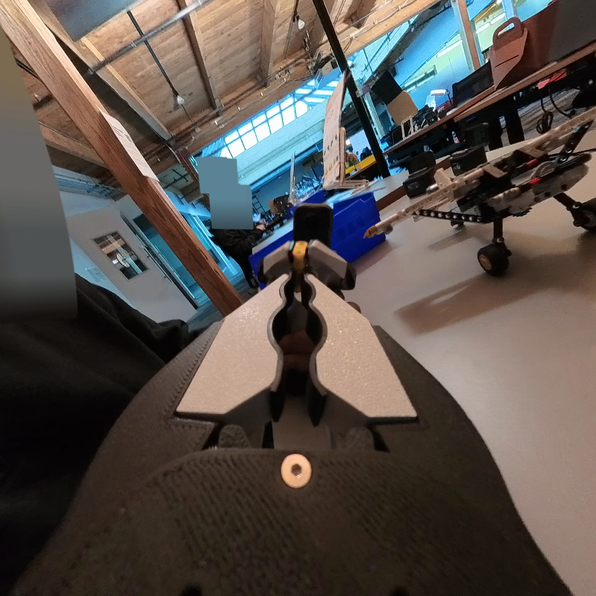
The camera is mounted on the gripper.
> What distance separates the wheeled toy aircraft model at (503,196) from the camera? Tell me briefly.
22 centimetres from the camera.
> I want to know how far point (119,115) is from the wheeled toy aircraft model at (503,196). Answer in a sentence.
They're about 581 centimetres apart.
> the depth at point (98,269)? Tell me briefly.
Approximately 377 centimetres.
